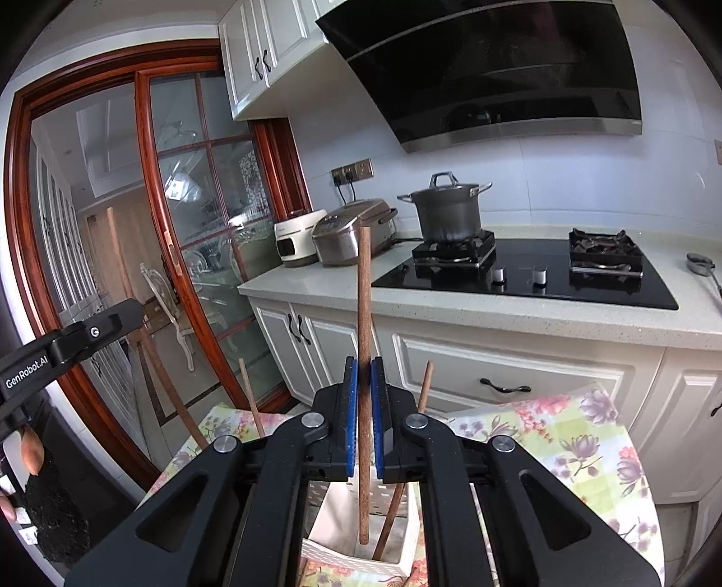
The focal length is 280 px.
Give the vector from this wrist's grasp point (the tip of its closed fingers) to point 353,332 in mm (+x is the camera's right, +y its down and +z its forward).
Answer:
(-31, 67, 727)

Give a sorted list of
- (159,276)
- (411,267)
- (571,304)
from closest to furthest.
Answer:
(571,304)
(411,267)
(159,276)

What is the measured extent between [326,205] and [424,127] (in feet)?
2.542

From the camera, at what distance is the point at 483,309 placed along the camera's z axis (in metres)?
0.516

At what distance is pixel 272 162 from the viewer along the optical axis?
1.423m

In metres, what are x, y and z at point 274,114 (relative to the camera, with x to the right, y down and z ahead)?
(-0.485, -1.010, 1.232)

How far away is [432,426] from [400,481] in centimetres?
1.9

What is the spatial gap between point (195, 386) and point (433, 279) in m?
2.238

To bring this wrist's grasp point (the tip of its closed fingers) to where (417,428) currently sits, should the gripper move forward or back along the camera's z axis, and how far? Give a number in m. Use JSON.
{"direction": "back", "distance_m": 0.054}

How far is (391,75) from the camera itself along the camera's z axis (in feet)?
2.270

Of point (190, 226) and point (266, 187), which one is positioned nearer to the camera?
point (190, 226)

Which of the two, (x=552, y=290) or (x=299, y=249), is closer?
(x=552, y=290)

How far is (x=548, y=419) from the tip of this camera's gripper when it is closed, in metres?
0.385

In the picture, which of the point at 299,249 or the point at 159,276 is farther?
the point at 159,276

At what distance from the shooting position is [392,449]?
0.234ft

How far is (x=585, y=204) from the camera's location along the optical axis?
2.294ft

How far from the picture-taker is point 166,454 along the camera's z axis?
49.91 inches

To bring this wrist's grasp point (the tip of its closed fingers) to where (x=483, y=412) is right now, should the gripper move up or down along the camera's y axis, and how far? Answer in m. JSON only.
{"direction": "down", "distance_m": 0.150}

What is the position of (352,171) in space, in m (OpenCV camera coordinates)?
(-0.052, -0.621, 1.268)

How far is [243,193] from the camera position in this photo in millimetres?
1377

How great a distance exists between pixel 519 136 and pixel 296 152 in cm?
120.0

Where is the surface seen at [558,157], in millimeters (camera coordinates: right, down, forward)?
(675, -486, 691)

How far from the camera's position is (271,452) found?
0.064m

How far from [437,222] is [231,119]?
1.340 metres

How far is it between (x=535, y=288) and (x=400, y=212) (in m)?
0.789

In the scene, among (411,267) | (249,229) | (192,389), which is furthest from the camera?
(192,389)

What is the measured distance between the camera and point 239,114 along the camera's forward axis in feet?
3.456
